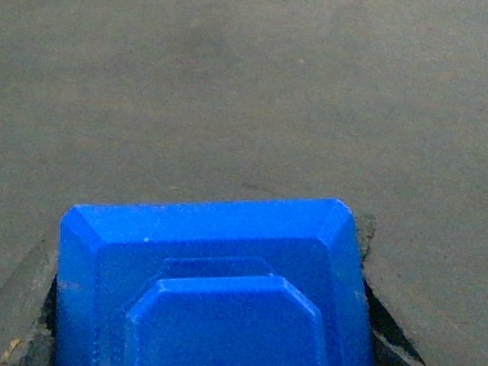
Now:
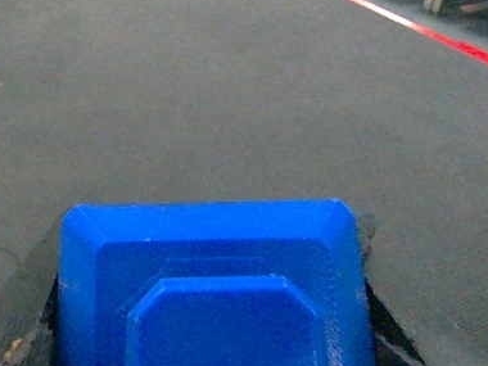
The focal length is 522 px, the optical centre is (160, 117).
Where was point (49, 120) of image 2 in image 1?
[353, 102]
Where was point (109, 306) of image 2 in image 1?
on the gripper
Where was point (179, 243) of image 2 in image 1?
on the gripper
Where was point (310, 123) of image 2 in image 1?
out of view
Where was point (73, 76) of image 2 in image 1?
[370, 64]
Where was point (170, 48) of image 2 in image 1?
[467, 50]
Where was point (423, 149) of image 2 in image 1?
out of view
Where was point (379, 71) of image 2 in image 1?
out of view
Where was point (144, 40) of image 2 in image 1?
[437, 38]
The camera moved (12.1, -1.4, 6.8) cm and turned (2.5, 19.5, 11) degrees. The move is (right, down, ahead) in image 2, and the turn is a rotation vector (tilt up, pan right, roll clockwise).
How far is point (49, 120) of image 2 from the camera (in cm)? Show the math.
Same point in image 1: (353, 102)
Lens distortion: small
With the camera's turn undone = (353, 102) rotated by (-2.5, -19.5, -11) degrees = (164, 107)
Shift in x = 164 − 49 = 115 px
Pixels from centre = 164 − 160 = 4 px
Depth = (focal length × move right − pixels from centre × move ahead) ÷ shift = (522 × 12.1 − 4 × 6.8) ÷ 115 = (6316.2 − 27.2) ÷ 115 = 6289 ÷ 115 = 54.7 cm
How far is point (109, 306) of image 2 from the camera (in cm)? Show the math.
Same point in image 1: it moves with the camera, so can't triangulate
Depth by eye ≈ 7.0 cm
